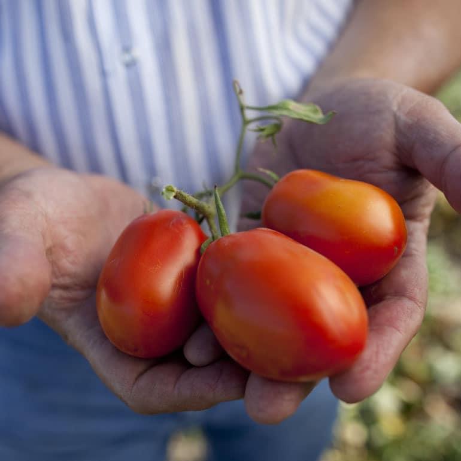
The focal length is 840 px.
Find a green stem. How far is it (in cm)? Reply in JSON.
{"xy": [194, 205], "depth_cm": 35.6}
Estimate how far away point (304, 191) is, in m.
0.356
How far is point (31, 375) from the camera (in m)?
0.457
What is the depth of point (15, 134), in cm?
44.4
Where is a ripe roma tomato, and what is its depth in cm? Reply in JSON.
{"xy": [281, 306], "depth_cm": 30.1}
